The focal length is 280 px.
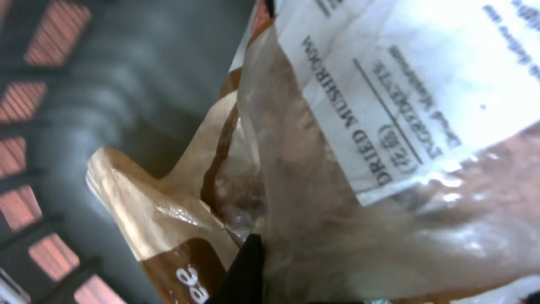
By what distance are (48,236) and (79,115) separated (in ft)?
0.20

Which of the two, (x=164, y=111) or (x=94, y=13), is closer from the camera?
(x=94, y=13)

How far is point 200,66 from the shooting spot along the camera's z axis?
109mm

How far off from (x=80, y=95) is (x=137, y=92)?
0.03 m

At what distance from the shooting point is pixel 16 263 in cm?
11.9

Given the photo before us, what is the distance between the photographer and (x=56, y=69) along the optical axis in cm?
10.2

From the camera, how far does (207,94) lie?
11.3cm

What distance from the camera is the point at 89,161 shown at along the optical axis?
12.9 centimetres

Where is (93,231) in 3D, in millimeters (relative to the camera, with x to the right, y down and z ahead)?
(-95, 43, 146)

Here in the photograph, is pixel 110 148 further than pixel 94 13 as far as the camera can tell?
Yes

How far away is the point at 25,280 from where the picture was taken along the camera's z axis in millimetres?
118

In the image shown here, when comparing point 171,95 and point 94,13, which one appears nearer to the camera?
point 94,13

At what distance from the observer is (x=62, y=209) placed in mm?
138

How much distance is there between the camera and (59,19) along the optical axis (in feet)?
0.29

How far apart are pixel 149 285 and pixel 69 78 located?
4.42 inches

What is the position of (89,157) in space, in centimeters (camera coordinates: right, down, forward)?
(-9.1, 0.3, 13.6)

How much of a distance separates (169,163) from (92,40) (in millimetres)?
57

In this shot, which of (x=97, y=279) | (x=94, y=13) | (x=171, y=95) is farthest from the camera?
(x=97, y=279)

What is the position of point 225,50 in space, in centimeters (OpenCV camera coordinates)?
(-1.7, -3.9, 10.5)

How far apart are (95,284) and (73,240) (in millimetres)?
25

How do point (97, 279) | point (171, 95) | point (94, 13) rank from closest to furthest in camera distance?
point (94, 13)
point (171, 95)
point (97, 279)

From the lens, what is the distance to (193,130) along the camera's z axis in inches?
4.71

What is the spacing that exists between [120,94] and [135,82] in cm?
1.0
